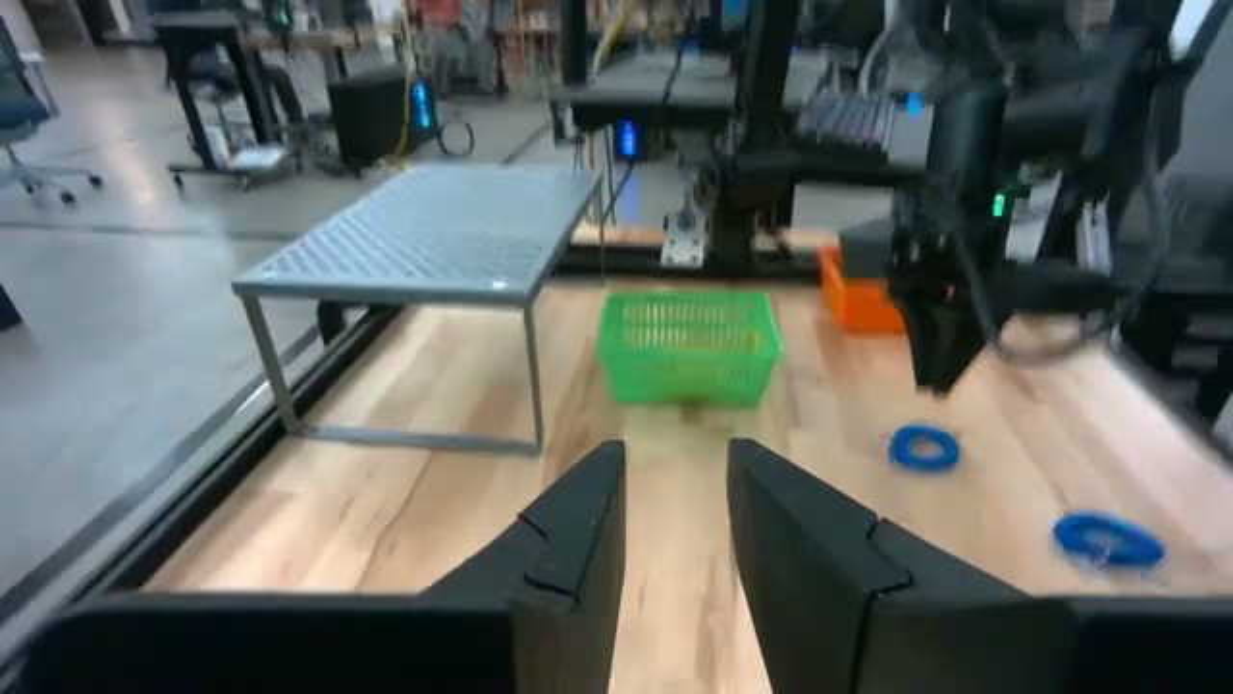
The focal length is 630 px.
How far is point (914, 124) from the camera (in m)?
1.15
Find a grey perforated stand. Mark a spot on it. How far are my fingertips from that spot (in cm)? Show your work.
Where the fingertips would meet: pixel (680, 462), depth ≈ 11.0 cm
Grey perforated stand: pixel (455, 234), depth ≈ 50.7 cm
Forward = object depth - fingertip depth = 50.7 - 11.0 = 39.7 cm
Right of the fingertips ≈ -14.6 cm
Down from the fingertips ≈ -11.6 cm
Distance = sqrt(forward^2 + right^2 + down^2) = sqrt(39.7^2 + (-14.6)^2 + (-11.6)^2) = 43.9 cm
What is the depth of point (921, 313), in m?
0.42
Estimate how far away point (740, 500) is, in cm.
9.6
